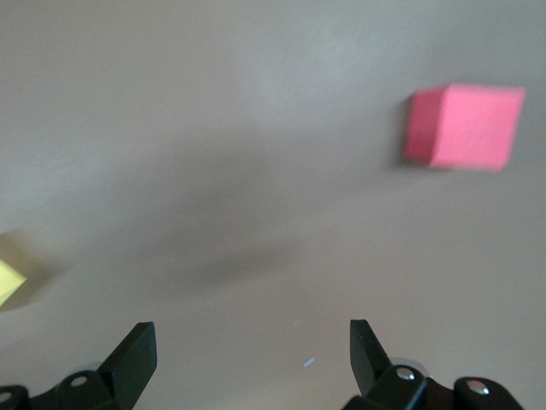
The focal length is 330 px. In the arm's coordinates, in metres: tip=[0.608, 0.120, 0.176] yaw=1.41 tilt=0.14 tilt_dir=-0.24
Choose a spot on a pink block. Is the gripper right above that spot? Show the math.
Pink block: at (463, 124)
Going straight down, the gripper lands at: (264, 221)
Error right in the image ≈ 0.160 m
Error up in the image ≈ 0.096 m
Image right, in the arm's axes = (cos(yaw), sin(yaw)) = (cos(1.41), sin(1.41)) = (0.160, 0.987)
Image up, in the arm's axes = (-sin(yaw), cos(yaw)) = (-0.987, 0.160)
Move = error right × image right + error up × image up = 0.160 × (0.160, 0.987) + 0.096 × (-0.987, 0.160) = (-0.069, 0.173) m
Goal = tip + move = (0.608, 0.120) + (-0.069, 0.173) = (0.539, 0.293) m
Length of the move = √((-0.069)² + 0.173²) = 0.186 m
Lined up (within 0.02 m)? 0.186 ≥ 0.02, so no
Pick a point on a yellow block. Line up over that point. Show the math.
Yellow block: at (12, 279)
Going straight down, the gripper lands at: (264, 221)
Error right in the image ≈ -0.260 m
Error up in the image ≈ -0.056 m
Image right, in the arm's axes = (cos(yaw), sin(yaw)) = (cos(1.41), sin(1.41)) = (0.160, 0.987)
Image up, in the arm's axes = (-sin(yaw), cos(yaw)) = (-0.987, 0.160)
Move = error right × image right + error up × image up = -0.260 × (0.160, 0.987) + (-0.056) × (-0.987, 0.160) = (0.014, -0.266) m
Goal = tip + move = (0.608, 0.120) + (0.014, -0.266) = (0.622, -0.146) m
Length of the move = √(0.014² + (-0.266)²) = 0.266 m
Lined up to begin with (within 0.02 m)? 0.266 ≥ 0.02, so no
